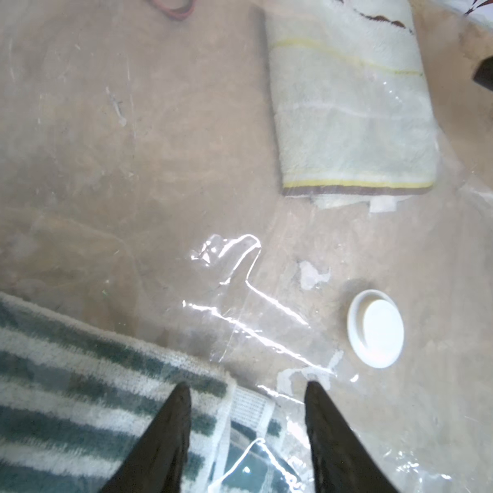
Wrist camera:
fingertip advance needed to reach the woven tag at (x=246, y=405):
41 millimeters
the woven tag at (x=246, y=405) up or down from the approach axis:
down
